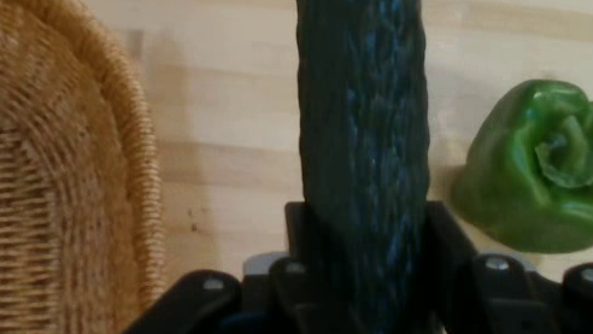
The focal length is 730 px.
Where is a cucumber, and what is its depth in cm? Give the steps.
Position in the image: (359, 27)
Endpoints: (298, 96), (426, 89)
Apparent size = sqrt((426 - 298)**2 + (96 - 89)**2) = 128 px
Actual size ~ 2.9 cm
Depth = focal length * actual size / apparent size = 730 * 2.9 / 128 = 16.5 cm
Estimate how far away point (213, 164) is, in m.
0.38
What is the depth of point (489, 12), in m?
0.46
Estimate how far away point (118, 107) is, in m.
0.32
